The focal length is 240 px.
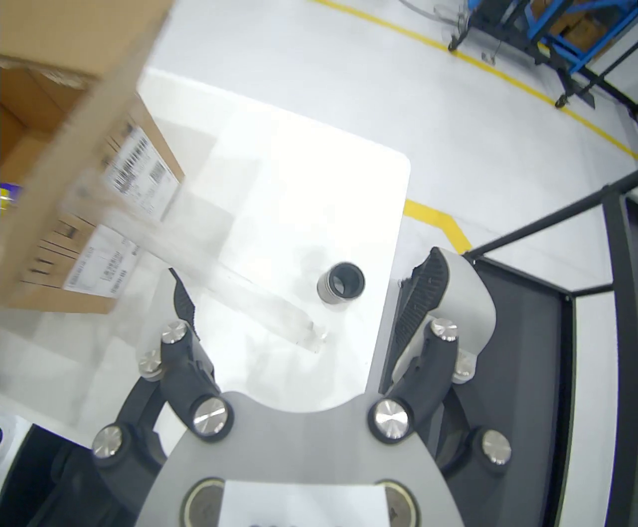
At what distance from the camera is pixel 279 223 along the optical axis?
0.384m

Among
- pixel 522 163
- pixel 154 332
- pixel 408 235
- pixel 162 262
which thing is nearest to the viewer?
pixel 154 332

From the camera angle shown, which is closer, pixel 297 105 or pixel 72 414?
pixel 72 414

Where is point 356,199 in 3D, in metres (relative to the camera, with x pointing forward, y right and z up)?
(0.415, 0.075, 0.090)

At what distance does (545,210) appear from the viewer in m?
1.280

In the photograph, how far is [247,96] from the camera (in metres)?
1.223

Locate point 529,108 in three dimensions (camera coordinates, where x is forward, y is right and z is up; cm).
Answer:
(155.1, 154.3, 101.7)

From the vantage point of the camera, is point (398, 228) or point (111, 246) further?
point (398, 228)

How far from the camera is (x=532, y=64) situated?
1753mm

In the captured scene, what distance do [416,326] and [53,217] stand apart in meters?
0.287

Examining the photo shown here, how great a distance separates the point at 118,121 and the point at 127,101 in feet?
0.076

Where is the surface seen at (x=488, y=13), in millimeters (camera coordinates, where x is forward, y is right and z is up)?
(1496, 1261, 1699)

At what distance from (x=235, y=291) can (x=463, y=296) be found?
0.314 m

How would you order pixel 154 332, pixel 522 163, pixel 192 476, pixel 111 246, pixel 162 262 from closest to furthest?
1. pixel 192 476
2. pixel 154 332
3. pixel 111 246
4. pixel 162 262
5. pixel 522 163

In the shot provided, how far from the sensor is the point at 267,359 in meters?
0.328

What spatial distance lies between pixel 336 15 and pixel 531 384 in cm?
224.4

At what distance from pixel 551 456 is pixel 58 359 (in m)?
1.056

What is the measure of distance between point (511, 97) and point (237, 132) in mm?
2114

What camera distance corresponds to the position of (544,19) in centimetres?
148.9

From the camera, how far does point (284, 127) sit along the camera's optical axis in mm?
433

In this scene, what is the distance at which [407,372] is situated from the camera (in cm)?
7.1

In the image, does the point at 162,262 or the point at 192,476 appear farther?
the point at 162,262

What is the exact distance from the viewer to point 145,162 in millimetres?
282
